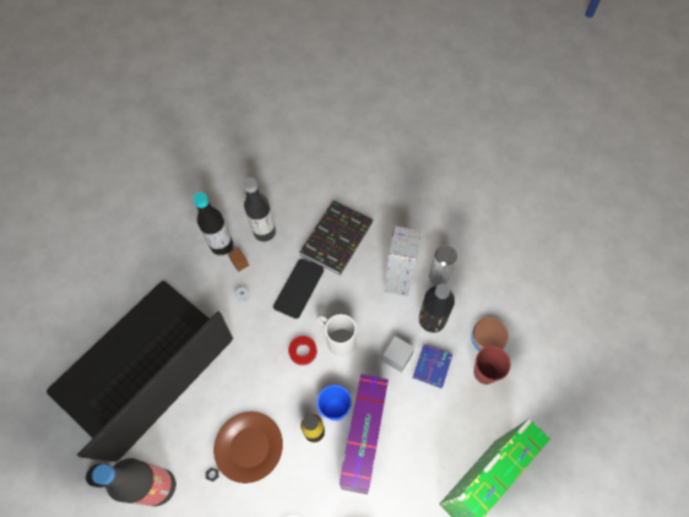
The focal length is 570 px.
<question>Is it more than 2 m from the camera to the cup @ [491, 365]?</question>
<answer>Nope</answer>
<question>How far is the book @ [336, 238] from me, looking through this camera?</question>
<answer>1.47 m</answer>
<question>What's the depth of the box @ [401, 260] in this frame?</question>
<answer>1.24 m</answer>
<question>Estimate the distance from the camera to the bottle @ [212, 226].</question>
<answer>1.34 m</answer>
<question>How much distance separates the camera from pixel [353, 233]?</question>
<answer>1.47 m</answer>
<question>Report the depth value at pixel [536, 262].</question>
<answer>1.45 m</answer>
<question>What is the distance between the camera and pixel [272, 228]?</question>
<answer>1.46 m</answer>
